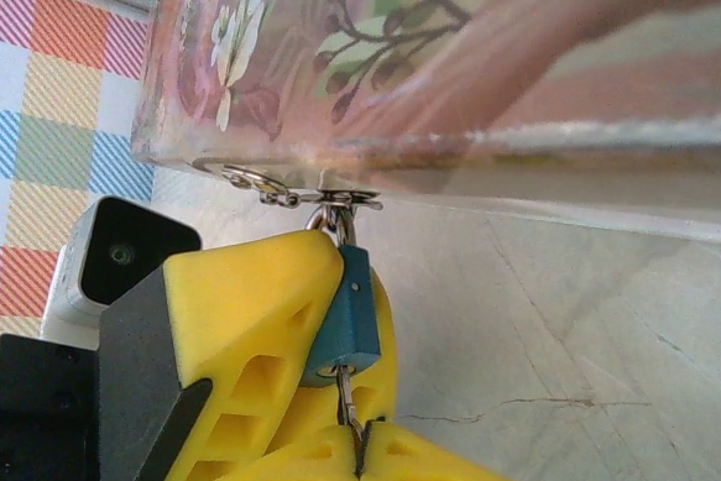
so is the silver shackle at 348,226 within 8 cm of the fingertips in a straight line or what?
A) Yes B) No

A)

Up or down in the image: which way must the silver shackle at 348,226 move to reach the thin silver metal key at 348,407?
A) down B) up

A)

